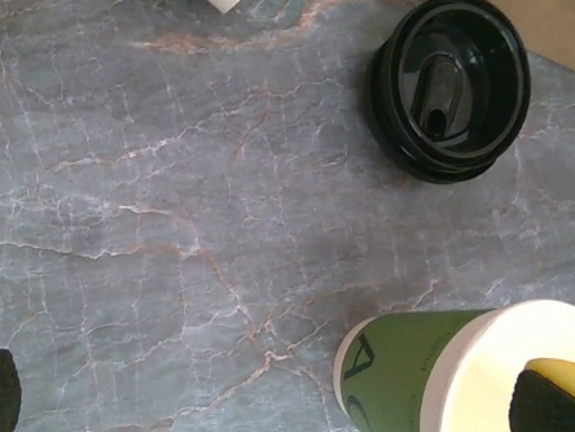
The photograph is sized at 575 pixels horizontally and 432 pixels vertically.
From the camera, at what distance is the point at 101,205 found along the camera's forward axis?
0.750 feet

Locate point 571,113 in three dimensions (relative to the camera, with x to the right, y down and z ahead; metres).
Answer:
(0.193, -0.070, 0.354)

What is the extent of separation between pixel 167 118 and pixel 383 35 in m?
0.139

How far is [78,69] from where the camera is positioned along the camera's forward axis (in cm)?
22.7

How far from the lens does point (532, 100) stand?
0.340 metres

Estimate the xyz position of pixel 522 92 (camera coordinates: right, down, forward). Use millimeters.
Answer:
(126, -66, 276)

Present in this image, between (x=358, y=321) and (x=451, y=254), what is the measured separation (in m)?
0.073

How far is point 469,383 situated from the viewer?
169mm

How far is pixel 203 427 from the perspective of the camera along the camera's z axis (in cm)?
24.3

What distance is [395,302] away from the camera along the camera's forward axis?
0.289 metres

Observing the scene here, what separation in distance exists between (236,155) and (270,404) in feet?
0.410

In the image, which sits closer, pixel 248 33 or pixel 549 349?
pixel 549 349

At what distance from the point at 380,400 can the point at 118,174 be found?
0.150 metres

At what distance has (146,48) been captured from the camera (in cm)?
24.0

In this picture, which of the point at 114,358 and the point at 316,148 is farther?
the point at 316,148

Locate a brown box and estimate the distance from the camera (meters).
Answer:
[574,33], 0.313 meters

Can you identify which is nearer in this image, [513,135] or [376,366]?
[376,366]

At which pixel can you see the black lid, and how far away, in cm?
(448, 87), 28.1 cm

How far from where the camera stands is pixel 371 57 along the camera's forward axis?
29.1 centimetres
